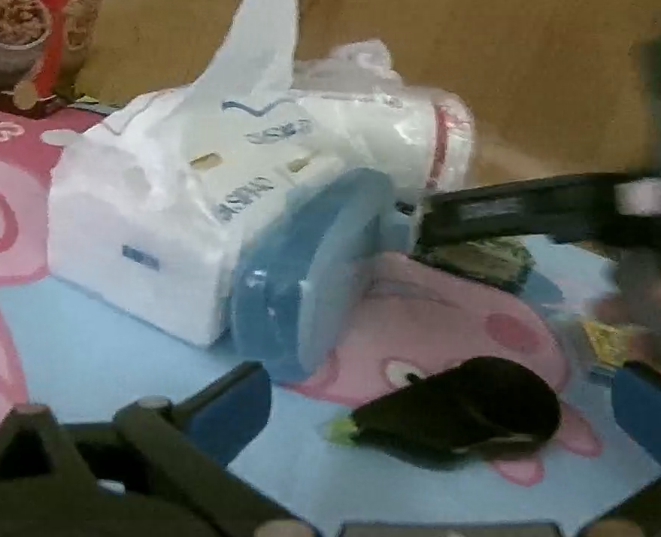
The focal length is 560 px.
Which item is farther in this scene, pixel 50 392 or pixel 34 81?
pixel 34 81

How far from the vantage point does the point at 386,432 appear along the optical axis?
184mm

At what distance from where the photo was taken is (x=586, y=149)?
458 millimetres

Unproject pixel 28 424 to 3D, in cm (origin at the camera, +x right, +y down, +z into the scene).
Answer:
(-5.5, 2.8, 8.8)

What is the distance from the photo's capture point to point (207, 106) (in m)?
0.225

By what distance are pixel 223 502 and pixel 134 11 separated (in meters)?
0.490

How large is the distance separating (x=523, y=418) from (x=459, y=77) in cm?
33.7

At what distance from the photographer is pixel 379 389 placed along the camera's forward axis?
213mm

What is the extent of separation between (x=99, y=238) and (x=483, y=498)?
0.535 feet

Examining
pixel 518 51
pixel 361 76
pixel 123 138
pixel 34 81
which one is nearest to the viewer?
pixel 123 138

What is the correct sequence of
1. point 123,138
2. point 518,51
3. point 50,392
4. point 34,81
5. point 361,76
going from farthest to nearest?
point 518,51 > point 361,76 > point 34,81 > point 123,138 > point 50,392

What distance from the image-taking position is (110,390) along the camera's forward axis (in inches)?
6.79

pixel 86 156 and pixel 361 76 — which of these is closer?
pixel 86 156

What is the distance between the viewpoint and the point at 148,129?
0.623 feet

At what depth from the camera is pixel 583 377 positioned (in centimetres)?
25.6

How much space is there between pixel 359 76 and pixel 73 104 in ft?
0.724

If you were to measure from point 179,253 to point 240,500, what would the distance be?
0.126 metres

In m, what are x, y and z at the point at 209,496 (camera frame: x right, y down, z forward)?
(-0.019, 0.032, 0.075)

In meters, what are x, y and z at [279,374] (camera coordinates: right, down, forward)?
(-0.019, 0.037, 0.194)

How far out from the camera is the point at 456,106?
1.250 feet

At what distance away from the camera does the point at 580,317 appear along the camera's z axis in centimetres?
29.2

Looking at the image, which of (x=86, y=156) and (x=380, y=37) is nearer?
(x=86, y=156)

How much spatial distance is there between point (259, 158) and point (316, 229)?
6.0 centimetres
